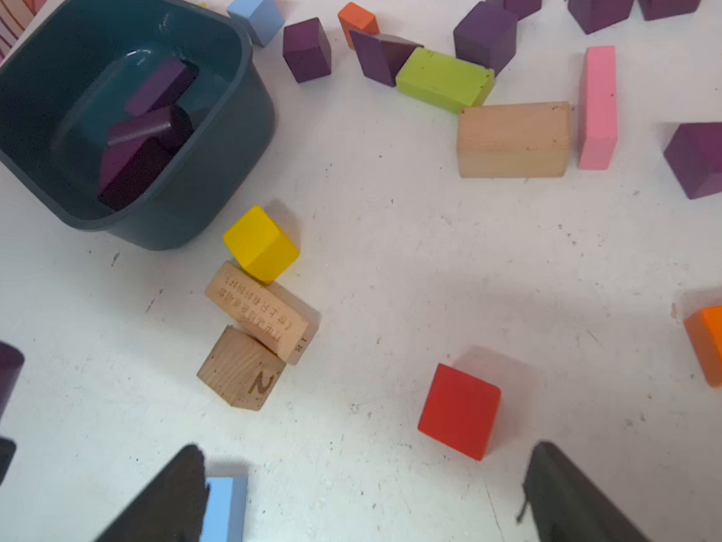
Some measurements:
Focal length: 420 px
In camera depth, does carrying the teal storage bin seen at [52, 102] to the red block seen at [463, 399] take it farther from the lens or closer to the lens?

Closer.

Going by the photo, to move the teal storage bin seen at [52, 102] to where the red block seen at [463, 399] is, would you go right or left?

Right.

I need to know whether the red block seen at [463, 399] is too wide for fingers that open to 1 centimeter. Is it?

Yep.

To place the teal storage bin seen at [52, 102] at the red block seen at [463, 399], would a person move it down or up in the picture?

Down.

